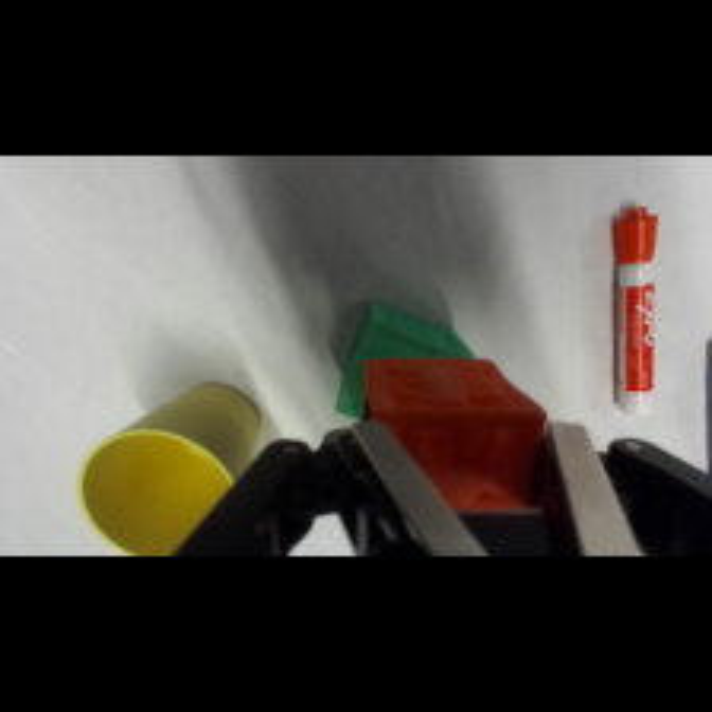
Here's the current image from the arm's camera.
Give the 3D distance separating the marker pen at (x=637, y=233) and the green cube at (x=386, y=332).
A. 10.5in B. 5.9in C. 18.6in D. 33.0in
B
